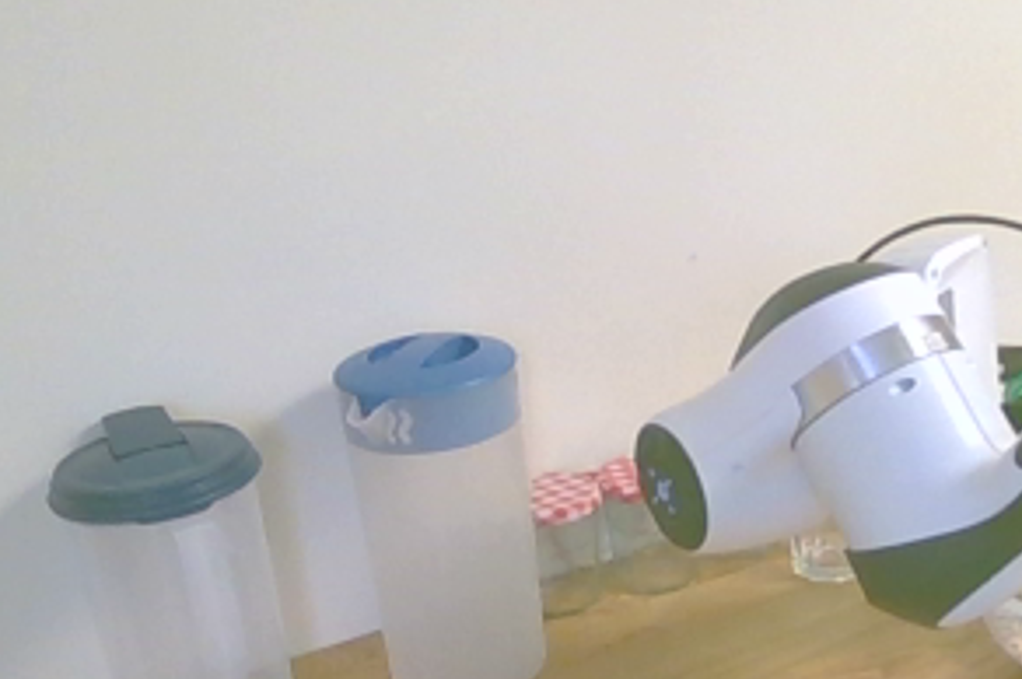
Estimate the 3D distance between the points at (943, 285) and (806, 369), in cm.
18.3
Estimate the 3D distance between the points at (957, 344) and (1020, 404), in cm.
23.0
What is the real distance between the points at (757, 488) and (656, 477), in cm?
5.5
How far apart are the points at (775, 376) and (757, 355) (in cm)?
2.0
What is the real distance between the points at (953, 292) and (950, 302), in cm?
0.6
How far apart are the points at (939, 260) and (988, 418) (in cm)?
17.2
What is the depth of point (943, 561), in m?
0.615
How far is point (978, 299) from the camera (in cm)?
81.6
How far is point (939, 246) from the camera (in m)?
0.796
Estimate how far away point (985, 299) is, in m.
0.820
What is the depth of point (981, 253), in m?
0.811
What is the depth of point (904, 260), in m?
0.791
